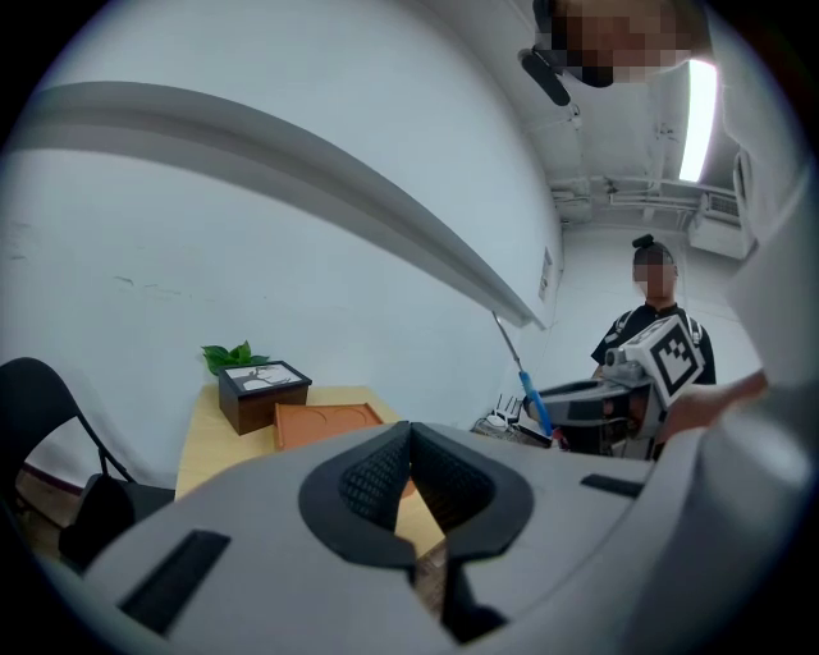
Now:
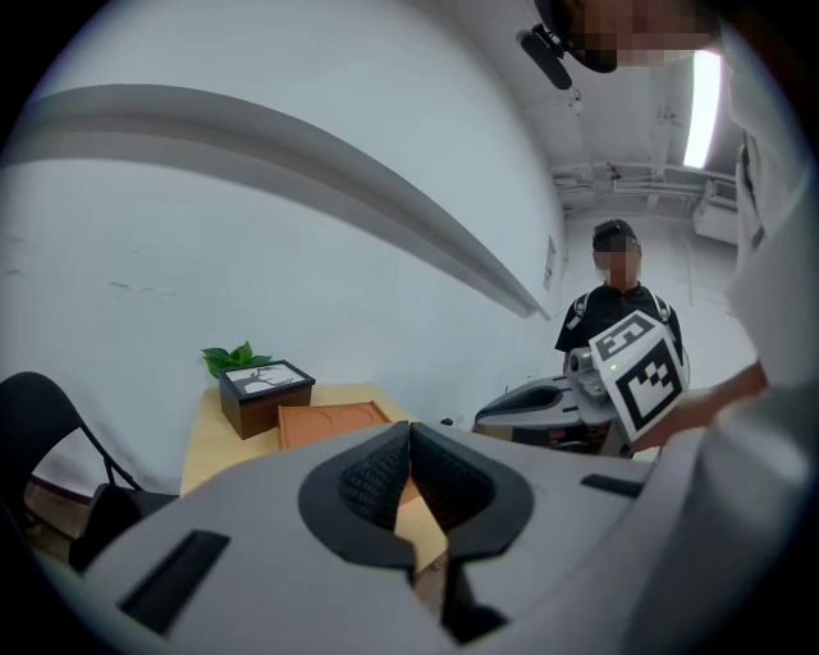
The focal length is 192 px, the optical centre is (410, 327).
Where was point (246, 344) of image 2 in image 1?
[245, 344]
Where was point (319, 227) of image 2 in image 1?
[321, 233]
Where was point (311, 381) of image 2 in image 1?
[308, 382]
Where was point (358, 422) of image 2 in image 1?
[354, 423]
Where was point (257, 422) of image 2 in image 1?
[255, 419]
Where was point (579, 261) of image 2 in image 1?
[575, 273]
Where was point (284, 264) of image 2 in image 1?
[286, 267]
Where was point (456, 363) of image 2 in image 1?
[450, 370]
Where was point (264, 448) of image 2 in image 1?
[261, 445]
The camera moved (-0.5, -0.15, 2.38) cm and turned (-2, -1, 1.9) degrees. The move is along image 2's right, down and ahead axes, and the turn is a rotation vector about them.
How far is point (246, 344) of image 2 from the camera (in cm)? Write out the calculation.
Same point in image 1: (245, 344)
Lens distortion: too large to triangulate
Estimated depth ≈ 48.3 cm
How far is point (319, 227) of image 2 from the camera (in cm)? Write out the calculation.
Same point in image 1: (321, 233)
Lens distortion: too large to triangulate
Estimated depth ≈ 55.1 cm
